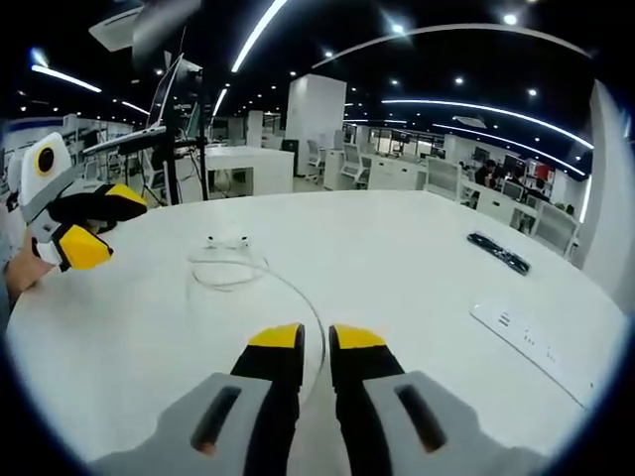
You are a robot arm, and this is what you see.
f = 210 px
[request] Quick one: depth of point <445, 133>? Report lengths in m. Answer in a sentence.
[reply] The camera is separated from point <445, 133> by 4.44 metres.
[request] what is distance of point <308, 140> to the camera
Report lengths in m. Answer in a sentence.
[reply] The camera sees point <308, 140> at a depth of 4.24 metres.
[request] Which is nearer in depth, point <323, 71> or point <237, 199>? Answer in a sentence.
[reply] Comparing how far point <323, 71> and point <237, 199> are from the camera, the nearer is point <237, 199>.
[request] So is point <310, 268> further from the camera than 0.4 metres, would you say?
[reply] Nope
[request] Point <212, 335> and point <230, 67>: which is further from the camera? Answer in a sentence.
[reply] Between point <212, 335> and point <230, 67>, the object deeper in the scene is point <230, 67>.
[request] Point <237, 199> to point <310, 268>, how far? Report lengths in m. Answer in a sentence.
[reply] Measured point to point, point <237, 199> and point <310, 268> are 0.29 metres apart.
